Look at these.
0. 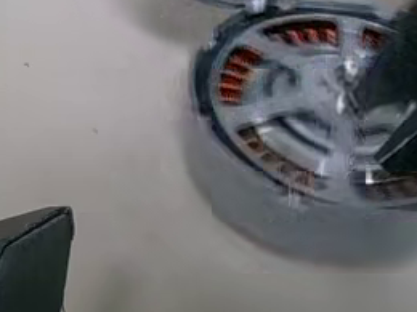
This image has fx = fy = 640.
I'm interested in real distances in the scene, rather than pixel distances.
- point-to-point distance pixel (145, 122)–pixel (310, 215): 2 in
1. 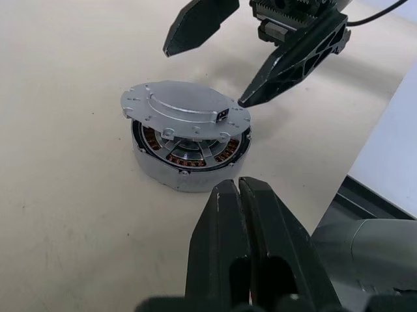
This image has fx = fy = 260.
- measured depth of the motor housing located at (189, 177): 7 in
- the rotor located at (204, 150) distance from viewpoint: 7 in
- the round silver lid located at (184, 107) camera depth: 6 in
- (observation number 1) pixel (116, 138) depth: 8 in
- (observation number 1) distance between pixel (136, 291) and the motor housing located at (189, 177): 3 in
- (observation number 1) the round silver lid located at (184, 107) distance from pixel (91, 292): 5 in
